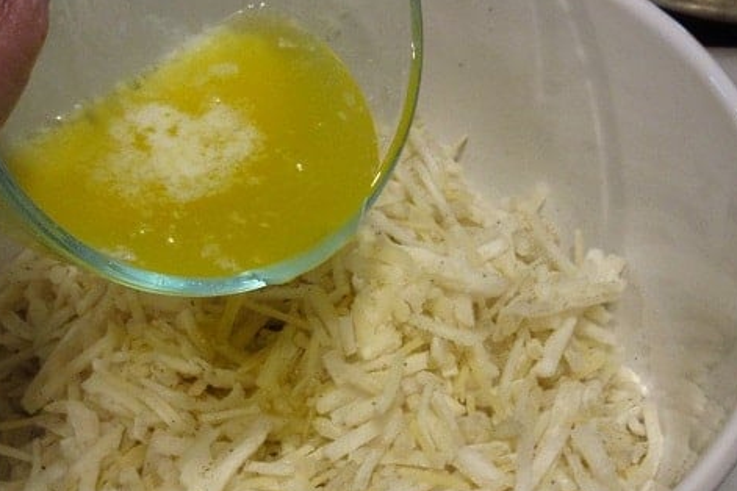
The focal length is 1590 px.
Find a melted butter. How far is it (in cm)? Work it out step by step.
Pixel: (212, 155)
Opposite edges: (33, 199), (368, 114)
Size in pixels = √((368 − 33)² + (199 − 114)²) = 346 px
Real size ≈ 7.6 cm
Depth = focal length × real size / size in pixels = 1590 × 7.6 / 346 = 34.9 cm
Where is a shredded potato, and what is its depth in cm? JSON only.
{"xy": [312, 433], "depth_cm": 37.4}
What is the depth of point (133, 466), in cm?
37.2
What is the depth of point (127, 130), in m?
0.355
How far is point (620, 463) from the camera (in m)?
0.364
